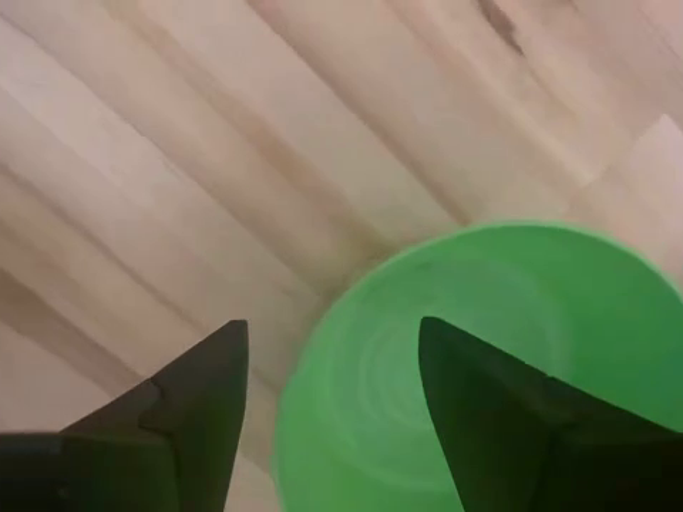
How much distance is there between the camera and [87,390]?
0.15m

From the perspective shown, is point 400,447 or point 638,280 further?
point 400,447

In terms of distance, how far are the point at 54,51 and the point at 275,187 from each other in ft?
0.27

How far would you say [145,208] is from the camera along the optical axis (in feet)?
0.49

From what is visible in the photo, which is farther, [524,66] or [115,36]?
[524,66]

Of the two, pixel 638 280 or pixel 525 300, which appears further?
pixel 525 300

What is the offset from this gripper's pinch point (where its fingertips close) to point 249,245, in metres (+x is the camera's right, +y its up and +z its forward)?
(-0.030, 0.023, 0.046)

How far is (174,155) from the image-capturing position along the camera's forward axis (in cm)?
14.7

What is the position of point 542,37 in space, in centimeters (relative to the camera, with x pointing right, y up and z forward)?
(6.6, 7.2, 16.0)

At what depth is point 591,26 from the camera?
0.531 feet

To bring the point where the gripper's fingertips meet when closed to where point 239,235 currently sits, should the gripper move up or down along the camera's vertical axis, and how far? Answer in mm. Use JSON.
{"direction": "up", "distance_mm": 26}

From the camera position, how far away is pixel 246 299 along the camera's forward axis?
15.9 centimetres

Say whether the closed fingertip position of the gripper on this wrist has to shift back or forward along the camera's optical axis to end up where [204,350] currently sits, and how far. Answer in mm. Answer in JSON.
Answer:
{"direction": "back", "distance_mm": 29}

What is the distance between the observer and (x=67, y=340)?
148mm

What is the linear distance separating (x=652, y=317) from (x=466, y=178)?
6.8 cm

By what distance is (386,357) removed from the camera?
166 mm

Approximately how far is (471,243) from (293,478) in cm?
9.1

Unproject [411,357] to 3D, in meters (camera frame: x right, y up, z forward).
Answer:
(0.025, -0.036, 0.168)

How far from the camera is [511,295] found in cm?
16.7

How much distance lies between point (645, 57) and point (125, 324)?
0.20 meters

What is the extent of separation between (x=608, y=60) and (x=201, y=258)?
6.04 inches

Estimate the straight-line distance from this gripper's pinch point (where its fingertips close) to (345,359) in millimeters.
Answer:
56

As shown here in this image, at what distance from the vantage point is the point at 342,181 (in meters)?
0.16

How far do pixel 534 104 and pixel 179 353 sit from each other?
149 mm

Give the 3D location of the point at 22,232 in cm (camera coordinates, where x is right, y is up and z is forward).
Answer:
(-10.5, 0.8, 14.0)
